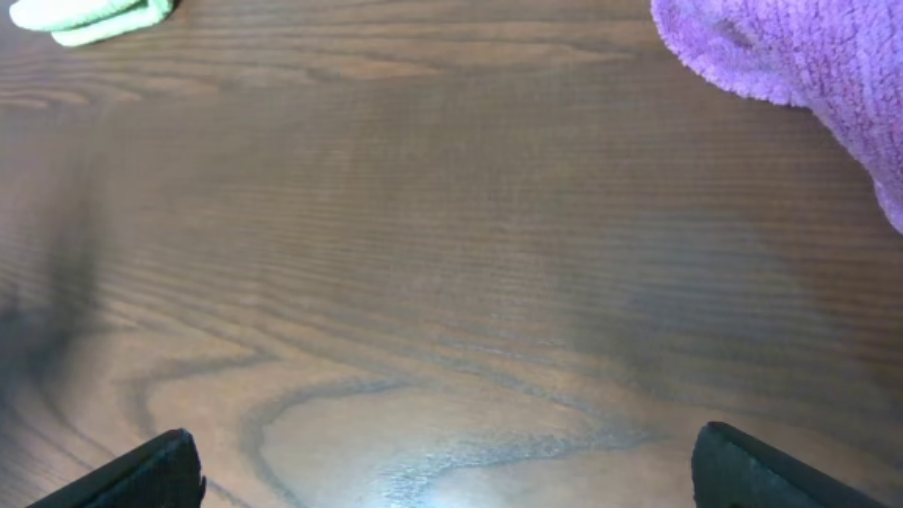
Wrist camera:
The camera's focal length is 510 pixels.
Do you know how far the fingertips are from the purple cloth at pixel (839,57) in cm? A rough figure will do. ~17 centimetres
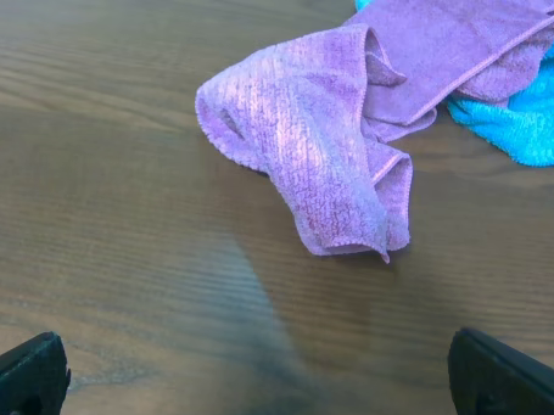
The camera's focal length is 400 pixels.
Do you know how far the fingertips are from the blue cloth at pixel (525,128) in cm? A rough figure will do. ~33 centimetres
